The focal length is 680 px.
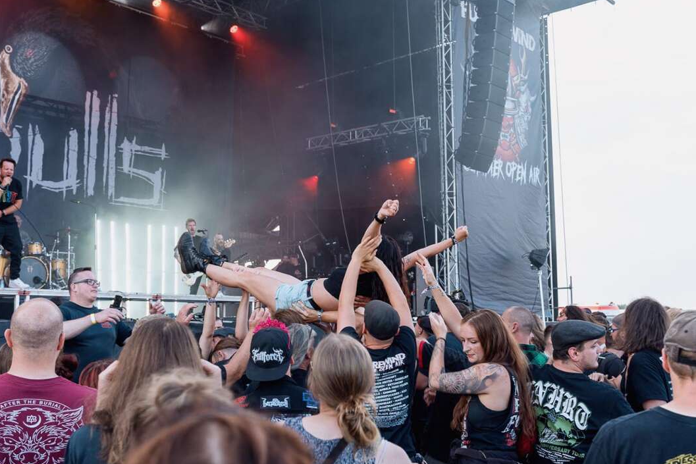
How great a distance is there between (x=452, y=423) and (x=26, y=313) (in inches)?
79.8

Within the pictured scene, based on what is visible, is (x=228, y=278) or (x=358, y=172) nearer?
(x=228, y=278)

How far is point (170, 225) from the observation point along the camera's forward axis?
46.6 feet

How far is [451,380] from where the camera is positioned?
3.05 meters

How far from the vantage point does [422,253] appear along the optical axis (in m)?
4.36

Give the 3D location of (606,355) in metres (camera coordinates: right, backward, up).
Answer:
(1.53, -4.00, -0.73)

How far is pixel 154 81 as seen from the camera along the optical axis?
14.1 meters

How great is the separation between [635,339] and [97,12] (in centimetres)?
1288

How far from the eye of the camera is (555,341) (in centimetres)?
286

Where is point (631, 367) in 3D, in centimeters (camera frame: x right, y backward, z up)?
(127, -303, -61)

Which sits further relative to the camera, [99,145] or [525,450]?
[99,145]

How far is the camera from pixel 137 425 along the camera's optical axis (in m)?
1.77

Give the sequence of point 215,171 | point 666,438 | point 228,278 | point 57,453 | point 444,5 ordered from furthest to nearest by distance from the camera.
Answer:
1. point 215,171
2. point 444,5
3. point 228,278
4. point 57,453
5. point 666,438

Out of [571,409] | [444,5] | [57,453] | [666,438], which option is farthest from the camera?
[444,5]

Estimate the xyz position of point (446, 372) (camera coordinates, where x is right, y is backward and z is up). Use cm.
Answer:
(52, -361, -75)

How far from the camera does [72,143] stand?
1291cm

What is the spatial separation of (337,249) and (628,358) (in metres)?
9.85

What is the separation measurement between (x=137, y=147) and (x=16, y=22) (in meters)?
3.03

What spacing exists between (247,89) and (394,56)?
4.08 meters

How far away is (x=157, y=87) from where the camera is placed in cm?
1412

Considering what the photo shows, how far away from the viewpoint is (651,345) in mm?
3112

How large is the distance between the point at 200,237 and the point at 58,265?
7.82ft

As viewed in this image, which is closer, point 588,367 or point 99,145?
point 588,367
